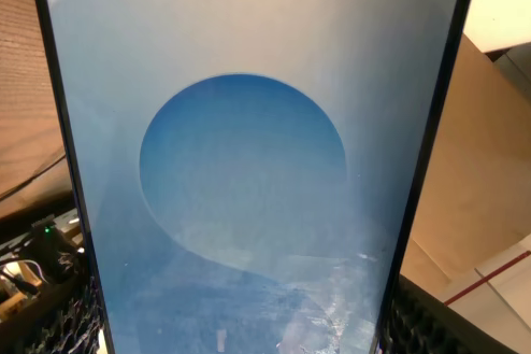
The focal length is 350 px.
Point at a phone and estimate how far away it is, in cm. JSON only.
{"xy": [249, 85], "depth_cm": 6.8}
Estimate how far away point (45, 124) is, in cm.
34.4
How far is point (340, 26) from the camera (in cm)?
6.4
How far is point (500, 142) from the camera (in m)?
0.820
